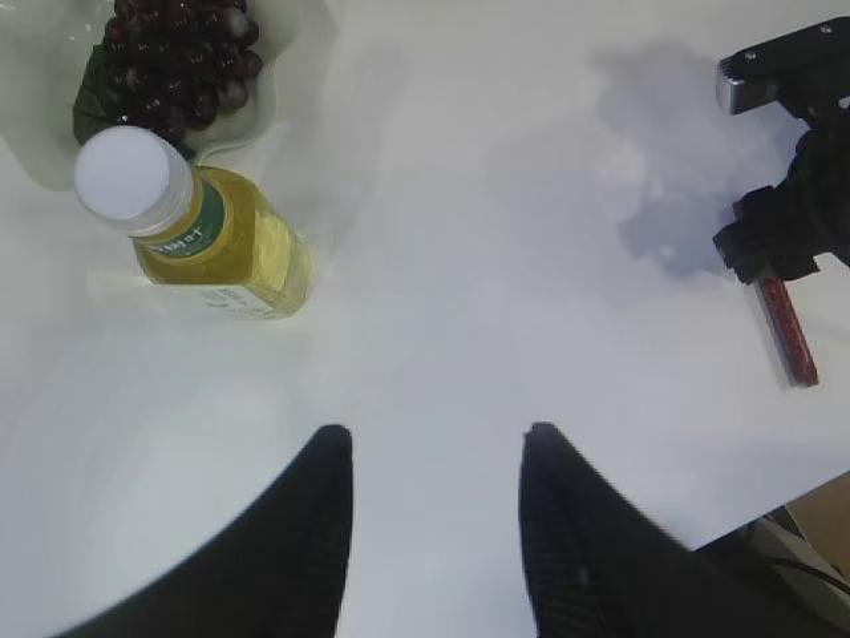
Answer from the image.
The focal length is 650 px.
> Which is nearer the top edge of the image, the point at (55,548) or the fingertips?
the fingertips
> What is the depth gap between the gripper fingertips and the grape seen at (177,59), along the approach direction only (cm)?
32.9 centimeters
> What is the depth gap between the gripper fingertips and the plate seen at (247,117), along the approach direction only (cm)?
35.9 centimeters
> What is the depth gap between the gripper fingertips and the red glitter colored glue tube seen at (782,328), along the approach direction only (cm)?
29.7 centimeters
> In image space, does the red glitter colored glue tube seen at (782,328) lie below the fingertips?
no
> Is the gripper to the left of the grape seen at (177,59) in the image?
no
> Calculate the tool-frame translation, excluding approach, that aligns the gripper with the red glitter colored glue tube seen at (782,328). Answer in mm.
right by 231 millimeters, down by 102 millimeters
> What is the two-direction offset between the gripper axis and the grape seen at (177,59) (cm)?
left by 15.7 centimeters, up by 6.4 centimeters
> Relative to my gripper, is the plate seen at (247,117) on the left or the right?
left
